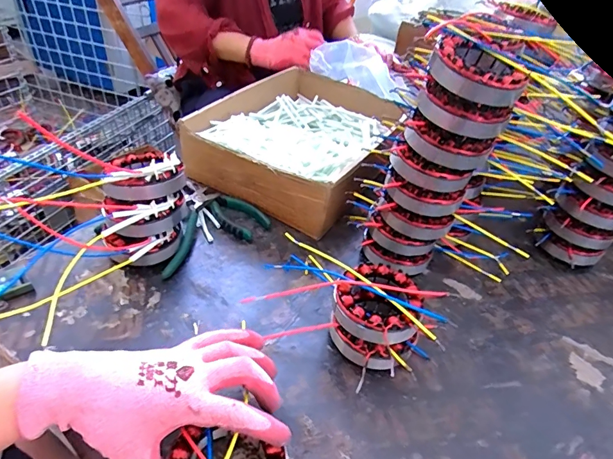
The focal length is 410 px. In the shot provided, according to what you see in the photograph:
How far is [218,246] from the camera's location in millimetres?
514

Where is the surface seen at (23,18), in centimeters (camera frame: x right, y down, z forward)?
(-93.9, -69.9, 136.3)

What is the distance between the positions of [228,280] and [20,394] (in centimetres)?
23.6

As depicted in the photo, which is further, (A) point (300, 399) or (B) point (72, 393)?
(A) point (300, 399)

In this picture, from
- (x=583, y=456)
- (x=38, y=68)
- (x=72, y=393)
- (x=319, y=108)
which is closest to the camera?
(x=72, y=393)

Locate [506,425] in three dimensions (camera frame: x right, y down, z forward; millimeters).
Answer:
(183, 180, 379)

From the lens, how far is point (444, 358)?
42.6 centimetres

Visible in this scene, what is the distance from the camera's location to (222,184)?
0.57 m

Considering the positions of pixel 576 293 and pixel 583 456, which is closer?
pixel 583 456

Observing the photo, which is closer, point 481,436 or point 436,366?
point 481,436

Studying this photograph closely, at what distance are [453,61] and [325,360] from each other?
30.1 centimetres

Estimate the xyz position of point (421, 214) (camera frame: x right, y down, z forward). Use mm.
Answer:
(125, -17, 449)

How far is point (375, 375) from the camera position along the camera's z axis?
403mm

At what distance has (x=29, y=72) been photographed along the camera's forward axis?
1506 millimetres

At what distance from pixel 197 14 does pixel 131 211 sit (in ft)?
2.11

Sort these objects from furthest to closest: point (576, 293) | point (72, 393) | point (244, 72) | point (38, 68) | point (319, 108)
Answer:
point (38, 68), point (244, 72), point (319, 108), point (576, 293), point (72, 393)

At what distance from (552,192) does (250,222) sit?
39.6cm

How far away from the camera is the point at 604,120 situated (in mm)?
475

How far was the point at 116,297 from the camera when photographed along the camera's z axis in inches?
16.99

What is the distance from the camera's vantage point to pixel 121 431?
27.3 centimetres

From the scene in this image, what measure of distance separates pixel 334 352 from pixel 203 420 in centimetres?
16.3

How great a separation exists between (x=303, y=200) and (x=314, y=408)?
246 mm

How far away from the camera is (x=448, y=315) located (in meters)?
0.47
